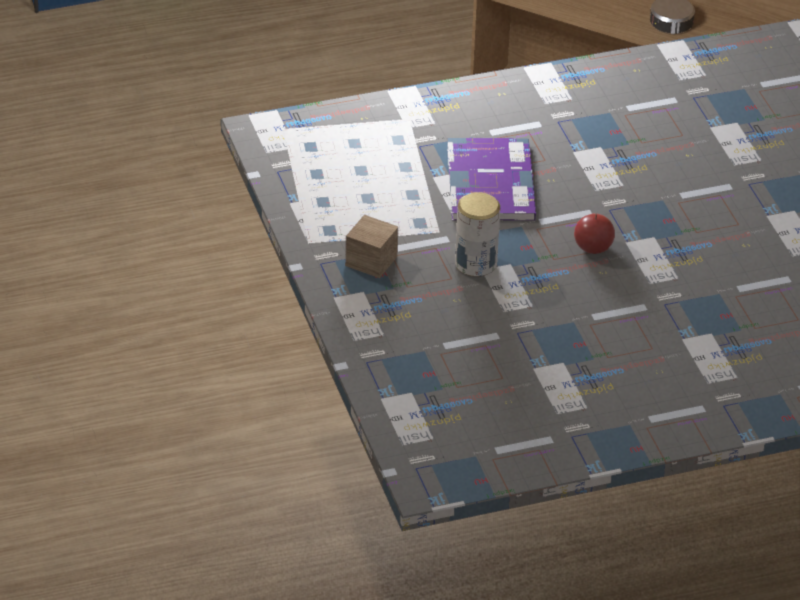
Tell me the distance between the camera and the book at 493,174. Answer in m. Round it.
In this image, the depth of the book at 493,174 is roughly 5.2 m.
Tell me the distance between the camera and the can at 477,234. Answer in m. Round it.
In this image, the depth of the can at 477,234 is roughly 4.9 m.
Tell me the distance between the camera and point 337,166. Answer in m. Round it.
In this image, the depth of point 337,166 is roughly 5.2 m.
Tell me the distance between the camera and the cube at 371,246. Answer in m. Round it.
In this image, the depth of the cube at 371,246 is roughly 4.9 m.
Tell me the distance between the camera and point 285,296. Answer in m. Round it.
In this image, the depth of point 285,296 is roughly 6.0 m.
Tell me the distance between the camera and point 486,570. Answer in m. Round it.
In this image, the depth of point 486,570 is roughly 5.5 m.
